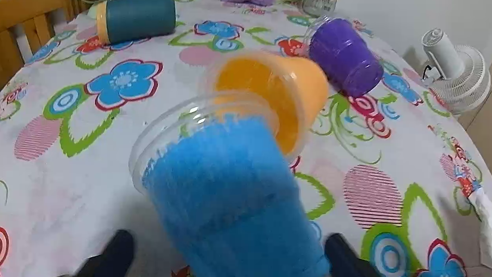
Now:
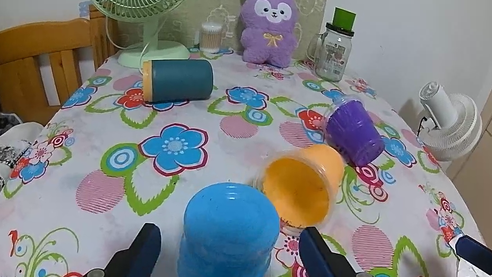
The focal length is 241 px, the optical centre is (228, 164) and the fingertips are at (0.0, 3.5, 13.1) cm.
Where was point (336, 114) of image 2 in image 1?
[318, 34]
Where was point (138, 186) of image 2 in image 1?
[74, 125]
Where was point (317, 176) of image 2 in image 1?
[282, 86]
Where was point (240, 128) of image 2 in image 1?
[202, 57]
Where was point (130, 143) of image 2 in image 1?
[77, 84]
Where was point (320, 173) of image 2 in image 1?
[286, 80]
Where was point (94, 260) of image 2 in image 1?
[18, 212]
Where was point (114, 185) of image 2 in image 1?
[51, 129]
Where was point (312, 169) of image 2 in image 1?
[277, 76]
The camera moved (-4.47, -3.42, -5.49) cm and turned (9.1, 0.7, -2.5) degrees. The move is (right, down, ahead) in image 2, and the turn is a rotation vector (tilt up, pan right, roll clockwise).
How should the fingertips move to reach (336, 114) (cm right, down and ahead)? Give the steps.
Match in image 1: (318, 34)
Lens distortion: too large to triangulate
Depth ≈ 29.9 cm
Right of the camera ≈ 14.6 cm
Down from the camera ≈ -6.7 cm
From the fingertips = (right, down, depth) − fingertips = (14.6, -6.7, 29.9) − (0.0, 3.5, 13.1) = (14.6, -10.2, 16.8) cm
Between the fingers? no
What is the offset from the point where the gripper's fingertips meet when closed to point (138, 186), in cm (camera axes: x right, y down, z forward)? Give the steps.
Match in image 1: (74, 125)
Lens distortion: too large to triangulate
Depth ≈ 23.7 cm
Right of the camera ≈ -9.3 cm
Down from the camera ≈ 2.3 cm
From the fingertips = (right, down, depth) − fingertips = (-9.3, 2.3, 23.7) − (0.0, 3.5, 13.1) = (-9.3, -1.2, 10.6) cm
Between the fingers? no
